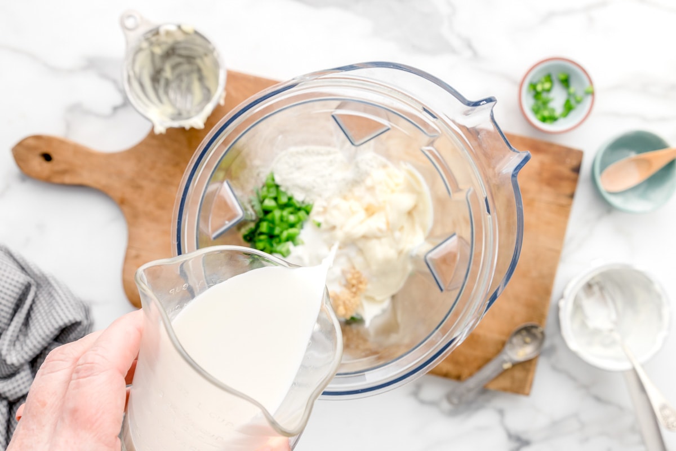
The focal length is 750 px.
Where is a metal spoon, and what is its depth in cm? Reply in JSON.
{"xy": [501, 362], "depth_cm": 53.9}
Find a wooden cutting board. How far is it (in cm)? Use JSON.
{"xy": [174, 152], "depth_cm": 53.4}
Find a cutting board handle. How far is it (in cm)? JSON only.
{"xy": [61, 162], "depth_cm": 54.2}
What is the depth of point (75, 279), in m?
0.560
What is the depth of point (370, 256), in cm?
51.4
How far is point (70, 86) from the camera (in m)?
0.564
